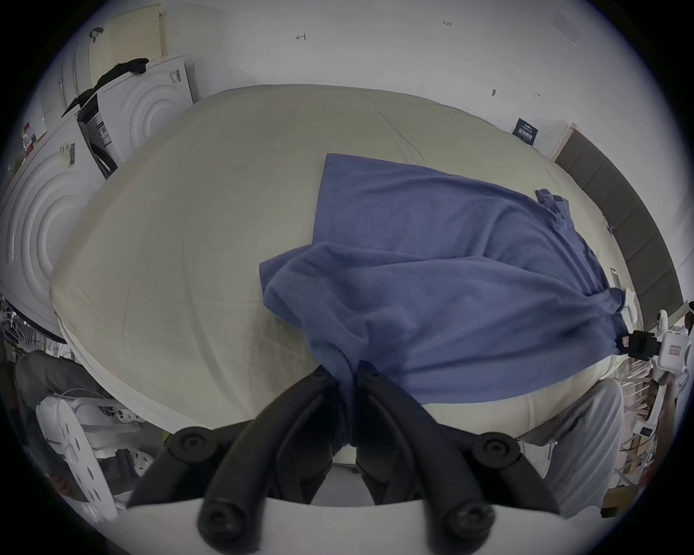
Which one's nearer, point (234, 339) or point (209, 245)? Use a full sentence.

Looking at point (234, 339) and point (209, 245), what sits nearer the lens is point (234, 339).

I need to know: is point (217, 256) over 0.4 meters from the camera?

No.

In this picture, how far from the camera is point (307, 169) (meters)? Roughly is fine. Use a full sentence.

Point (307, 169) is at a depth of 0.25 meters.

